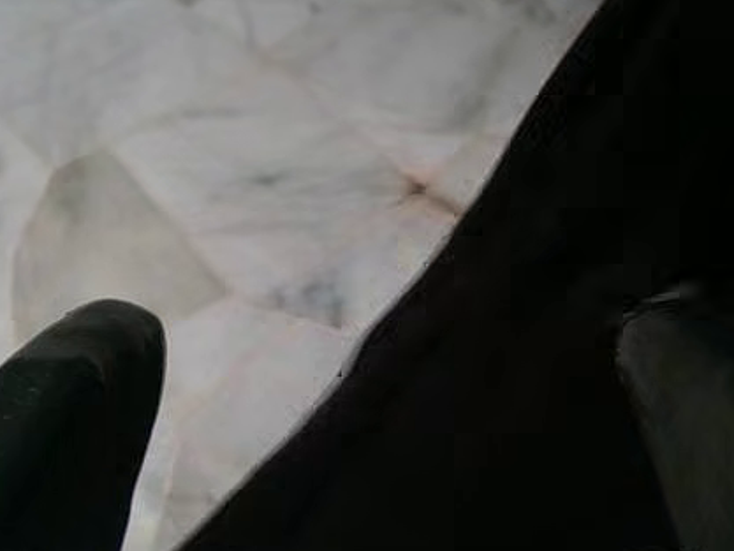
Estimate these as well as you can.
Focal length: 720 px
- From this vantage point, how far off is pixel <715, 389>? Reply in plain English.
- Pixel <715, 389> is at a depth of 7.9 cm.
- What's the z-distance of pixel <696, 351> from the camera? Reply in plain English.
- Pixel <696, 351> has a depth from the camera of 8.6 cm.
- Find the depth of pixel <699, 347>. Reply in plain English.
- The distance between the lens and pixel <699, 347> is 8.6 cm.
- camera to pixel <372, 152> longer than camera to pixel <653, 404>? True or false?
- True.
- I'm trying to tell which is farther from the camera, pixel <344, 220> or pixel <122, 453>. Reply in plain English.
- As for pixel <344, 220> and pixel <122, 453>, the farther away is pixel <344, 220>.
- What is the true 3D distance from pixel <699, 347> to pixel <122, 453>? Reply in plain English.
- Between pixel <699, 347> and pixel <122, 453>, the distance is 6.8 cm.
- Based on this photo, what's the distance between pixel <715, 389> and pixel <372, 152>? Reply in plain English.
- The estimated distance from pixel <372, 152> to pixel <715, 389> is 97.4 cm.
